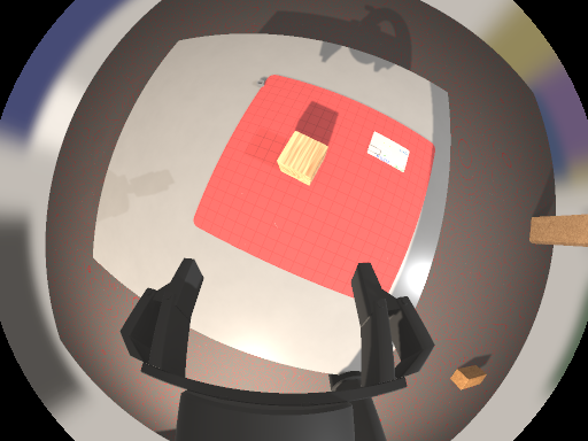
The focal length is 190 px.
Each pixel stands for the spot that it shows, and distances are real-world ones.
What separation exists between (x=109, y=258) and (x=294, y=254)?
518mm

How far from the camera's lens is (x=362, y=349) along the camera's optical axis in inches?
3.35

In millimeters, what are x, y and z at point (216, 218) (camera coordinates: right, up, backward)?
(-146, 3, -345)

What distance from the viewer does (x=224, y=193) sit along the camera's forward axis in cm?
34.6

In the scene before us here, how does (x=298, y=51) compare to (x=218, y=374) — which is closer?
(x=298, y=51)

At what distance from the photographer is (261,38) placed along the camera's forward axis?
357 millimetres

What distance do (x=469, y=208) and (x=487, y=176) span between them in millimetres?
502

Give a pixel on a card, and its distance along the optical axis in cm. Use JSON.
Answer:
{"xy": [388, 152], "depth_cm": 33.5}

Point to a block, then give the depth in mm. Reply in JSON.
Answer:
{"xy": [302, 157], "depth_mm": 283}

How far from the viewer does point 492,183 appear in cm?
116.2

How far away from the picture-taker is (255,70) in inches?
13.92

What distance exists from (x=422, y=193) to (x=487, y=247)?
178.7 centimetres

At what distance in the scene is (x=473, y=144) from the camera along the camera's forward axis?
1180 mm

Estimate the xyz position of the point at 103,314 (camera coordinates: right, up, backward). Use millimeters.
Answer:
(-2233, -1099, -1281)

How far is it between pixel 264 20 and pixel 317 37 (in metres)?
0.712

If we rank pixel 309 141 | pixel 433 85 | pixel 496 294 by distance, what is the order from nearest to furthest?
pixel 309 141
pixel 433 85
pixel 496 294

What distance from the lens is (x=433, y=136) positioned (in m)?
0.334

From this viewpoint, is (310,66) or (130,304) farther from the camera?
(130,304)

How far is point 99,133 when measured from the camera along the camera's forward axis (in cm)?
134.3
